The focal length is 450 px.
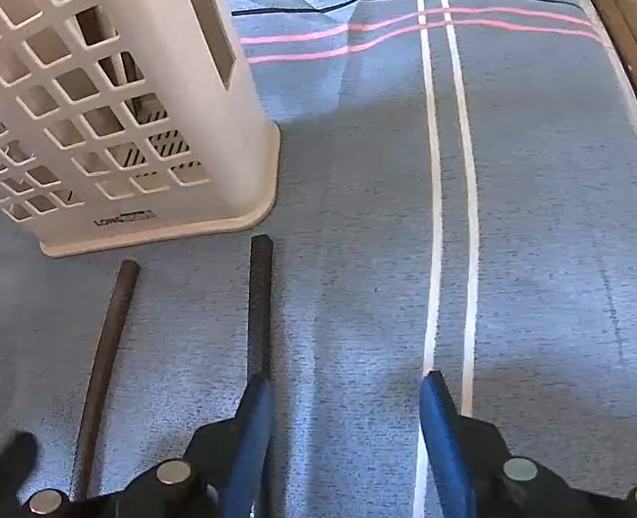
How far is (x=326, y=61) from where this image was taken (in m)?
0.223

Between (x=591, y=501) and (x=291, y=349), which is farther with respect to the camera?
(x=291, y=349)

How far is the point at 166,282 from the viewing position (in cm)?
18.6

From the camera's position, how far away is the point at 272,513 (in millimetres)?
132

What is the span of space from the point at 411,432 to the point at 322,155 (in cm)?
12.2

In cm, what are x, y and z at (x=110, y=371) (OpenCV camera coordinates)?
(-8.9, 4.7, 17.2)

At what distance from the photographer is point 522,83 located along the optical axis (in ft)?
0.592

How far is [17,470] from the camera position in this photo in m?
0.113

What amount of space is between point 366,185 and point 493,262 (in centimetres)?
6.1

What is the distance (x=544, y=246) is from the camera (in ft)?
0.491

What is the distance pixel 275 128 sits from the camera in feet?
0.687

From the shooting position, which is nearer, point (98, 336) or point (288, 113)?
point (98, 336)

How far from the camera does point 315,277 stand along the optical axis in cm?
17.0

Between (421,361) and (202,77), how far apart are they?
11.7 centimetres

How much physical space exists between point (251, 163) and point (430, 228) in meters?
0.075

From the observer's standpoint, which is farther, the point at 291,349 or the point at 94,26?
the point at 291,349

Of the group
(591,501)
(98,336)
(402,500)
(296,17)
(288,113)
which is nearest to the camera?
(591,501)

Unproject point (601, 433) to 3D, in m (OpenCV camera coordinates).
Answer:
(0.090, 0.056, 0.116)

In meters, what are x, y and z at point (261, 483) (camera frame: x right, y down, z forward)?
(-0.020, 0.075, 0.139)

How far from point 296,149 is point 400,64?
0.067 metres

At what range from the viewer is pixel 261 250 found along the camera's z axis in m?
0.179

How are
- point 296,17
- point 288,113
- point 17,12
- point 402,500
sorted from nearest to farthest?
point 17,12 < point 402,500 < point 288,113 < point 296,17

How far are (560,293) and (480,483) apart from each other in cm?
9.1
